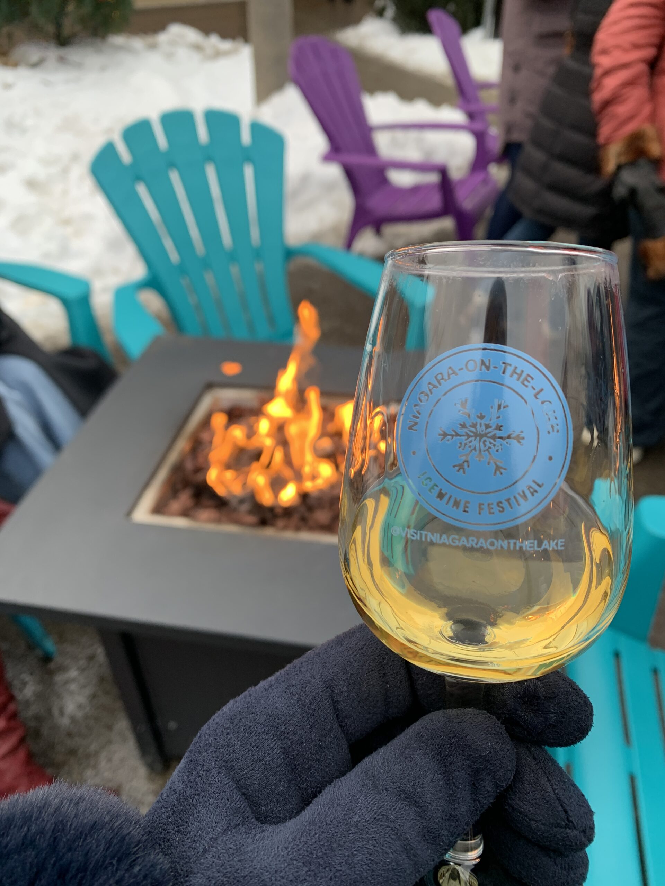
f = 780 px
Could you estimate how much farther pixel (183, 198) is from the camera than the orange flame at (282, 434)?
Answer: 0.58 m
Could you estimate how much farther the fire pit opening at (256, 454) is from the camera than pixel (446, 355)?
Answer: 0.65 m
Estimate the true distance between the orange flame at (282, 434) and the fire pit opening at (256, 454).
Answer: 0.05 m
I'd like the distance from the camera to pixel (660, 164).
Answer: 1.45 m
what is distance of pixel (216, 398) to the camera
Answer: 1.38 m
I'd like to know the distance between pixel (446, 355) and pixel (183, 198).
Answer: 1.42 m
